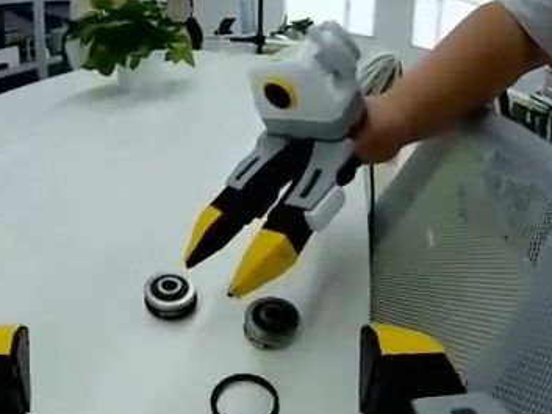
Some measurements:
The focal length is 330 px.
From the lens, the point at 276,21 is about 505.6 centimetres away.
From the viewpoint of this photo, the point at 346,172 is 24.8 centimetres away.
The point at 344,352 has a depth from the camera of 24.5 centimetres.
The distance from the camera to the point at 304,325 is 26.4 centimetres.
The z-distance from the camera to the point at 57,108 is 69.0 centimetres.
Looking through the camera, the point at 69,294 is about 24.4 centimetres away.
